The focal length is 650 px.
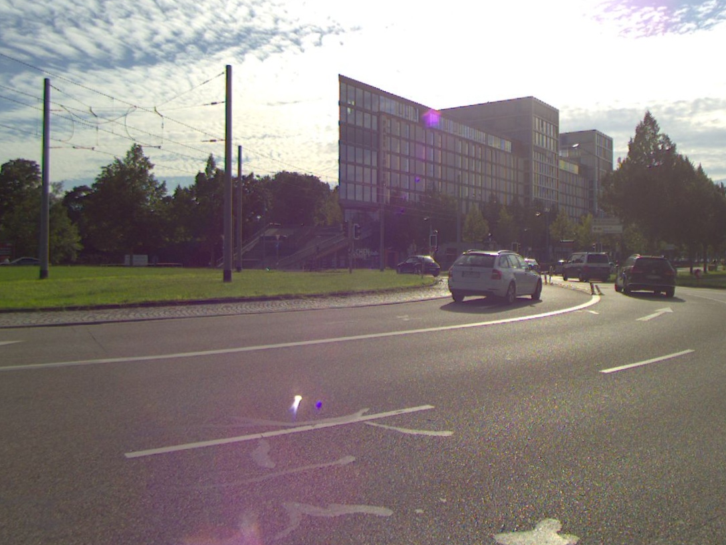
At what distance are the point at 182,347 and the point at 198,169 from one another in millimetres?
66258

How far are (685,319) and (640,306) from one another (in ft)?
10.6

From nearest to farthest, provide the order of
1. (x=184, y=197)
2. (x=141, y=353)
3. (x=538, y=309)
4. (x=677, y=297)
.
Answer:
(x=141, y=353) < (x=538, y=309) < (x=677, y=297) < (x=184, y=197)

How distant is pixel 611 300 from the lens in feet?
61.2

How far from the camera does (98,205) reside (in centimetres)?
6932

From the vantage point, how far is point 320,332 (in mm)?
11022

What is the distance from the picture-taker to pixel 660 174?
57.7 meters

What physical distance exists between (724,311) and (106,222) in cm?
6521

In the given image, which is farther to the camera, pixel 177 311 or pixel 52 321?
pixel 177 311

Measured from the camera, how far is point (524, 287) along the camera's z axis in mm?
19925

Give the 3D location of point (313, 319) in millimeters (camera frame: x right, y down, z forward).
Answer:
(-950, 859, 12785)

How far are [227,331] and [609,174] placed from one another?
59.0 meters

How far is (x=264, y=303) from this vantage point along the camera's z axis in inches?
604

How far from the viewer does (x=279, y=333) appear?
35.1 feet

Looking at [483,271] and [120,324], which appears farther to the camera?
[483,271]

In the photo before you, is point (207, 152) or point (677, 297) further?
point (207, 152)

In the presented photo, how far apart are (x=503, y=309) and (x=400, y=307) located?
2.42 m

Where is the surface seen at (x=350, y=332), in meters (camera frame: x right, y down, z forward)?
(-0.21, 0.95, 10.90)

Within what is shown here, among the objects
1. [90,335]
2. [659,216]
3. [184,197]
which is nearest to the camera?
[90,335]

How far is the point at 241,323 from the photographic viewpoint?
1186cm

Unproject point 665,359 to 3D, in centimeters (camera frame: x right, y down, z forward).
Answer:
(411, 113, 881)

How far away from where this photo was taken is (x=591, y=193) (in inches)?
2576

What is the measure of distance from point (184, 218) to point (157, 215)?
331cm
